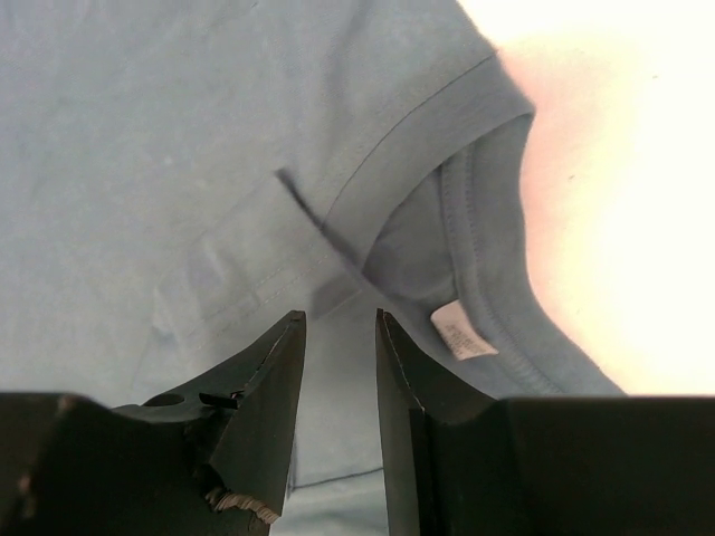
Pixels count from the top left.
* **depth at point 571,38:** 5.5 inches
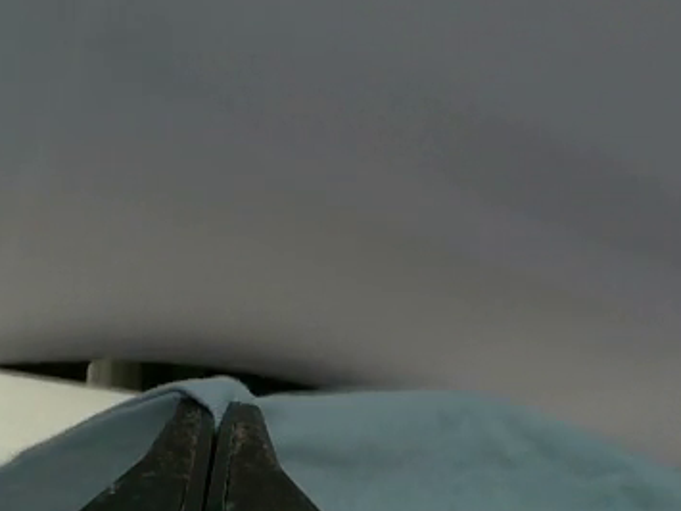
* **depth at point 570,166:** 19.4 inches
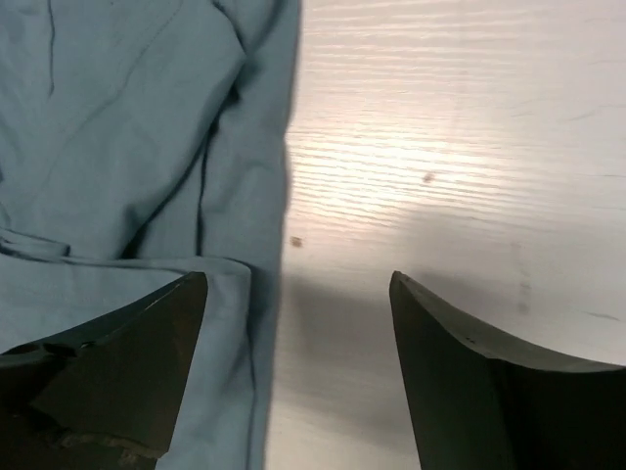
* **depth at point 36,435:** 2.5 inches
